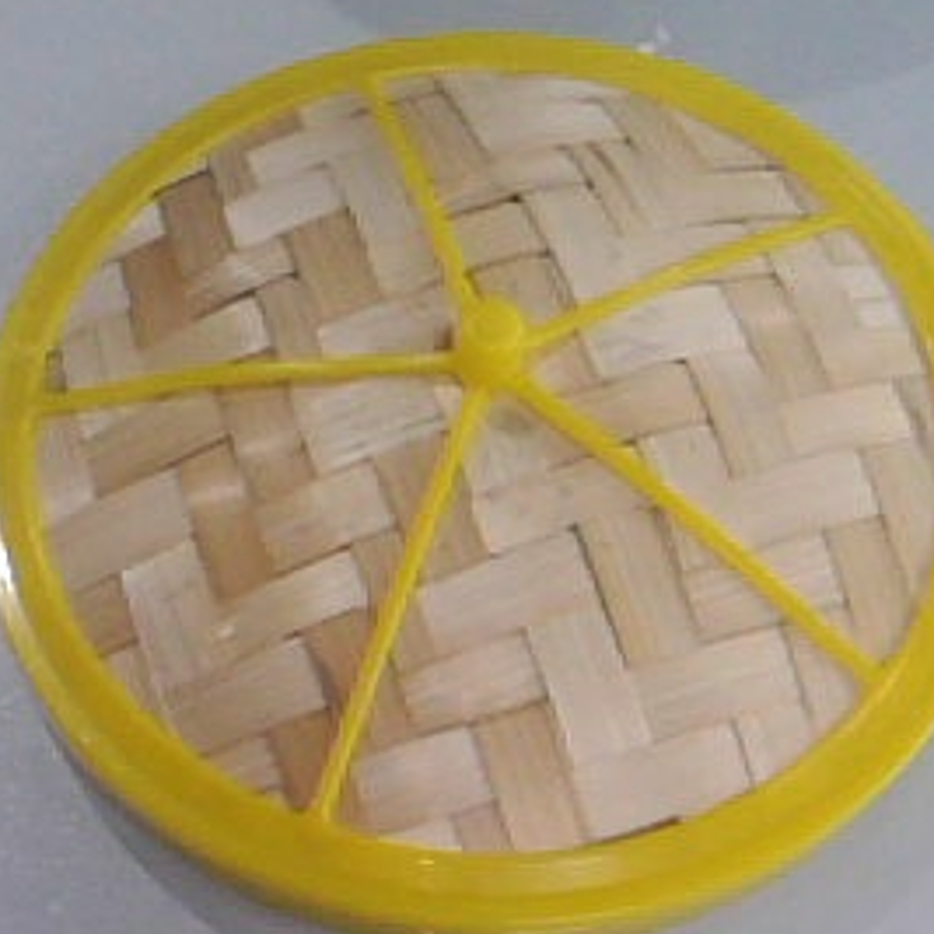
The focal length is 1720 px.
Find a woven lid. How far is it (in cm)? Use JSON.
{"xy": [494, 449], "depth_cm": 34.4}
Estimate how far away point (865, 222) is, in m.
0.39
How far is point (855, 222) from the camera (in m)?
0.39
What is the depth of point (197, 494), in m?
0.35
